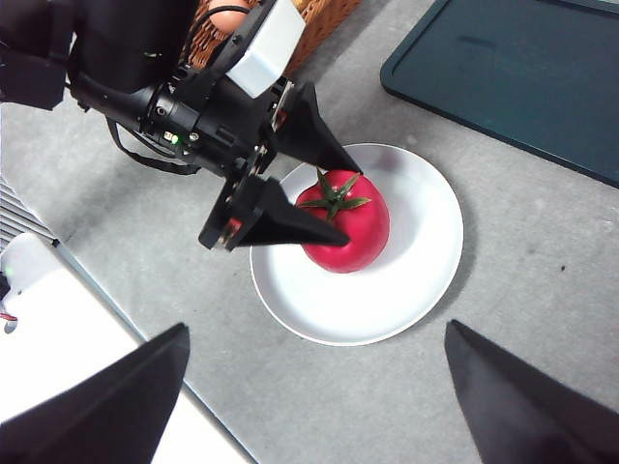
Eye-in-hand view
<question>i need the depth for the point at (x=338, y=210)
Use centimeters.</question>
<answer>33.5</answer>
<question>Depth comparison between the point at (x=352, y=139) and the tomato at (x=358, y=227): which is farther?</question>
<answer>point at (x=352, y=139)</answer>
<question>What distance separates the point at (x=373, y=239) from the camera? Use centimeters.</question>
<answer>33.6</answer>
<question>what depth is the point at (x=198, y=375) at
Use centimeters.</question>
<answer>38.6</answer>
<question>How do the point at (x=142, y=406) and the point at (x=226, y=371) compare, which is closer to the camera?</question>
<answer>point at (x=142, y=406)</answer>
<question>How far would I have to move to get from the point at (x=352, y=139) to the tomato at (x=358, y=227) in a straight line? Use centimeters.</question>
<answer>13.8</answer>
